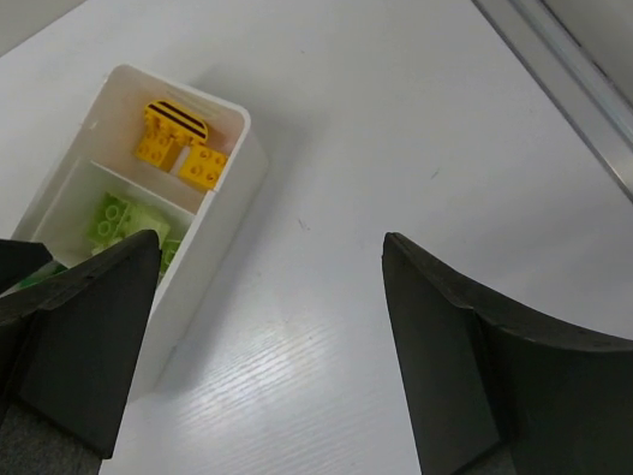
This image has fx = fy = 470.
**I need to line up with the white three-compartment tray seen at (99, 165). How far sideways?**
157 millimetres to the left.

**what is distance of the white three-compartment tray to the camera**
404 millimetres.

